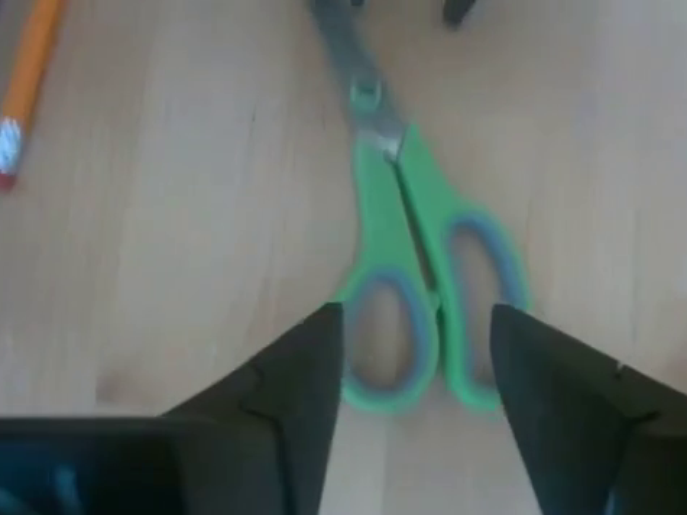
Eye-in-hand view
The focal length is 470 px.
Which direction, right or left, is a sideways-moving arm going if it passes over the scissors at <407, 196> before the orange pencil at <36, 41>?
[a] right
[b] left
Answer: [b]
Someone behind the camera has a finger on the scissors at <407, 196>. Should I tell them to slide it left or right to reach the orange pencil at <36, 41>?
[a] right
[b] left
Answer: [b]
